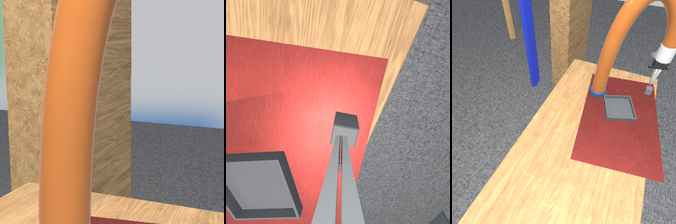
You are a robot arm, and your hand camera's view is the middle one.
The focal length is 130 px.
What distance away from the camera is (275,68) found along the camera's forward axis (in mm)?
165

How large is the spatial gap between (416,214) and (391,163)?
3.055ft

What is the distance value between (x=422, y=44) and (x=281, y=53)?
0.99m

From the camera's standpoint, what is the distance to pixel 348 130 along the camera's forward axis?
148 mm

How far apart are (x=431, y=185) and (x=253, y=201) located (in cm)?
171.5

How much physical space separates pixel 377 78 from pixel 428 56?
951 mm

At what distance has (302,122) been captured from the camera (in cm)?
19.5

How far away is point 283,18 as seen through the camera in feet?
0.47

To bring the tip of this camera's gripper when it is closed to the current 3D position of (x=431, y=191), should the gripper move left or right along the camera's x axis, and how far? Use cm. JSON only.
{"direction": "right", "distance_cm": 105.1}

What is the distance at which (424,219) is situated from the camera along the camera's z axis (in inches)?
62.01

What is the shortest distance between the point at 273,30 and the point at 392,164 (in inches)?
55.46

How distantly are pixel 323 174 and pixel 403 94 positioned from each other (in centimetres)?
93.1

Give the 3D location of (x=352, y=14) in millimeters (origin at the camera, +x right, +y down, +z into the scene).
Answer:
(16, -107, 137)

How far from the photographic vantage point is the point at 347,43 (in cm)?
14.9

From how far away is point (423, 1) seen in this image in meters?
0.73

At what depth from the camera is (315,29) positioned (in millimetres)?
145

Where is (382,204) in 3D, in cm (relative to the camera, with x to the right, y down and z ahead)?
(54.0, 111.3, 149.2)

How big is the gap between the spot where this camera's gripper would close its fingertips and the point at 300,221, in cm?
30.2

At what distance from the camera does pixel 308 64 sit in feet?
0.53

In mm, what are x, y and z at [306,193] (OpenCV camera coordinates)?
(-63, 167, 260)

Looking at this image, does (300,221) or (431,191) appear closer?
(300,221)
